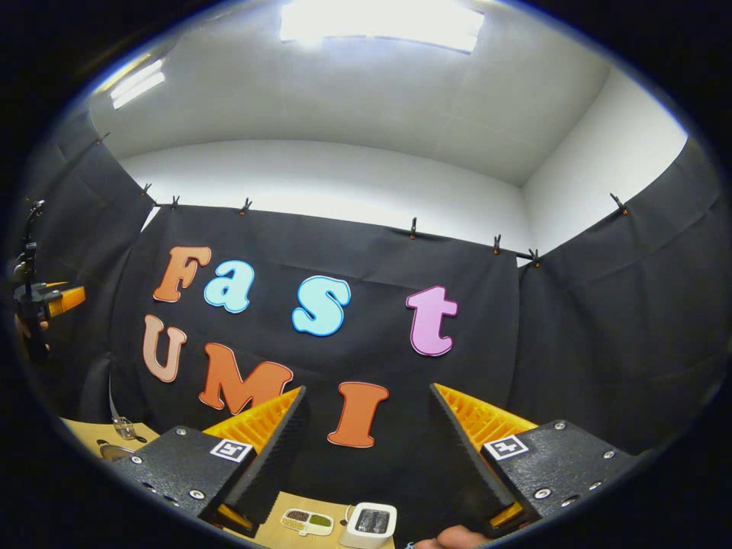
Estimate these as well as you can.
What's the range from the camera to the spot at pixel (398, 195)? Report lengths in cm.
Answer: Approximately 174.8 centimeters
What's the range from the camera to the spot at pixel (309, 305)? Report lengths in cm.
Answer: Approximately 66.5 centimeters
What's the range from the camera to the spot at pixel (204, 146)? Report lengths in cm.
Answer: Approximately 185.5 centimeters
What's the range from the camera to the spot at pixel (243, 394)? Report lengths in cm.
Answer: Approximately 57.9 centimeters
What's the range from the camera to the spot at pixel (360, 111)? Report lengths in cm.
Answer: Approximately 153.7 centimeters
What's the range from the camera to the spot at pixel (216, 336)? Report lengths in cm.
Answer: Approximately 63.6 centimeters
